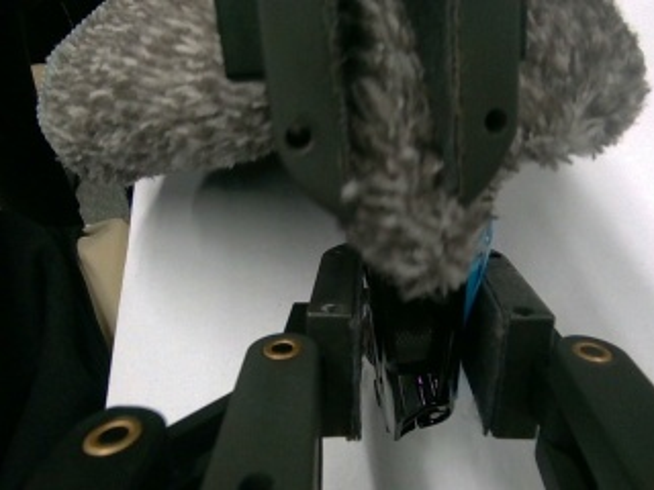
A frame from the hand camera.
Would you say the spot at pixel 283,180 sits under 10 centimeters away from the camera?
No.

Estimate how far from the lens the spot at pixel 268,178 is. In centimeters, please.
Looking through the camera, the spot at pixel 268,178 is about 18.2 centimeters away.

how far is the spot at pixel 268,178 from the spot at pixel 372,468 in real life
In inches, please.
The distance separating the spot at pixel 372,468 and the spot at pixel 268,178 is roughly 4.5 inches.

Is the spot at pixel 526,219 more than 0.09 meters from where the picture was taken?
Yes.

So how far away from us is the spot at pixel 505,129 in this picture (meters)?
The camera is separated from the spot at pixel 505,129 by 0.065 meters.

